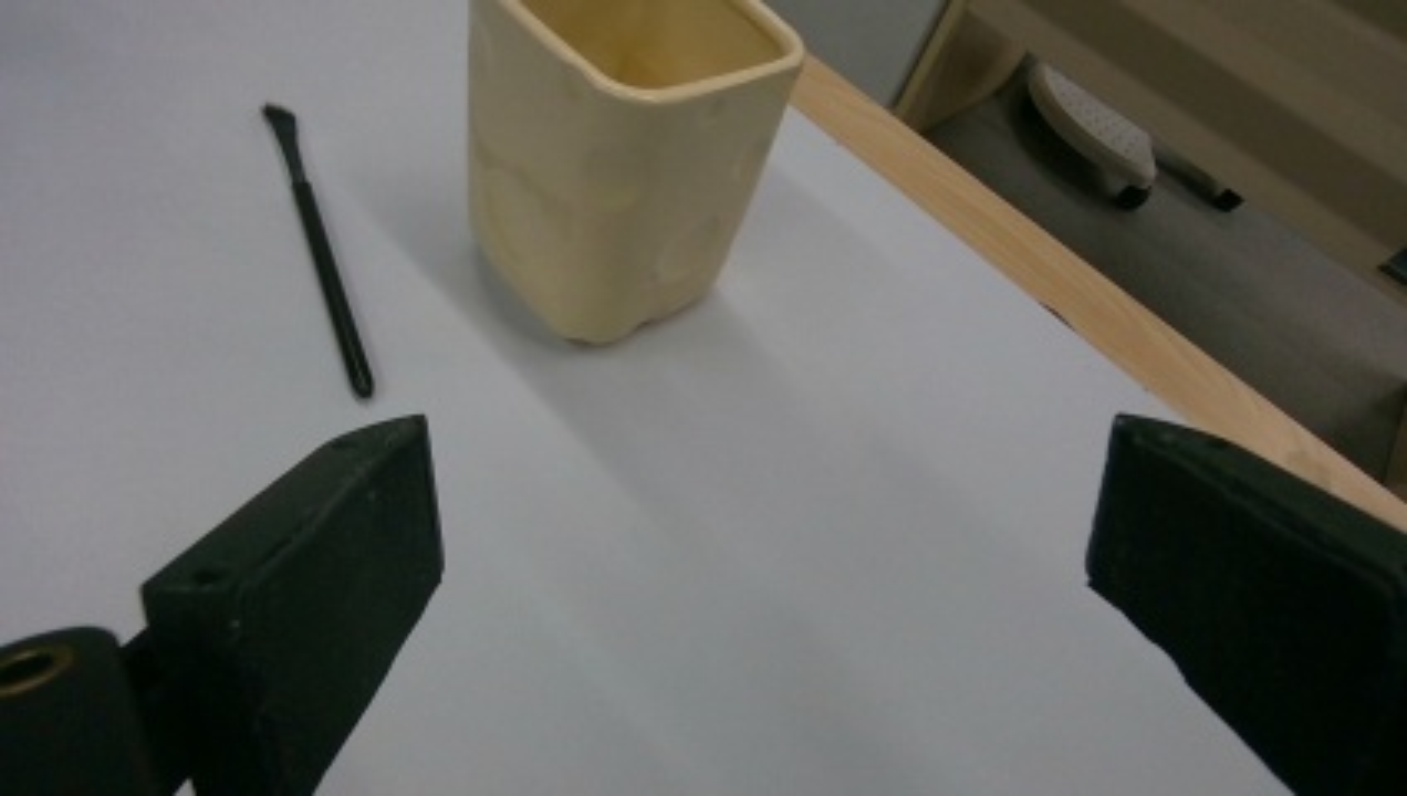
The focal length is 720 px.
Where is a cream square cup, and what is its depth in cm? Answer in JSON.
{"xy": [628, 91], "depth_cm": 18.2}
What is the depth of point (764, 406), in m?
0.277
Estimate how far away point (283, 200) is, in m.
0.274
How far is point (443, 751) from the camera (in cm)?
18.4
